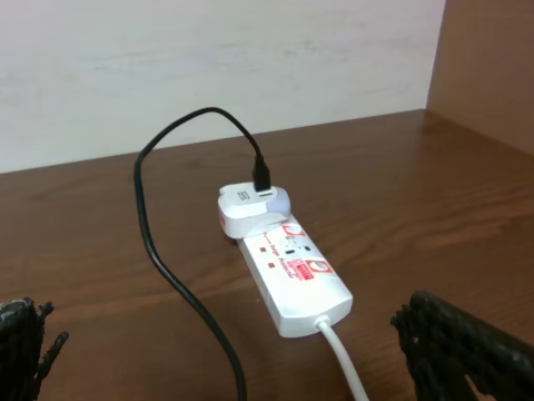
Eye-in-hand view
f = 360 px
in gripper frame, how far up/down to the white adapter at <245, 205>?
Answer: 0.079 m down
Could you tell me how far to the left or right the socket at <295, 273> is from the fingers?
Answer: 0.069 m to the right
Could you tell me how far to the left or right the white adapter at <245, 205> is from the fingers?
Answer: 0.029 m to the right
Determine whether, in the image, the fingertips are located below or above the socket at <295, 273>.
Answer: below
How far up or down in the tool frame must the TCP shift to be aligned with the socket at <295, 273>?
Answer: 0.115 m down
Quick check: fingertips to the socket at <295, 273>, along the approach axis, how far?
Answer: 0.183 m
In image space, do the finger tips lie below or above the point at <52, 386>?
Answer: above
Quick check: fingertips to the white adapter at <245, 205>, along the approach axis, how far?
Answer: 0.243 m
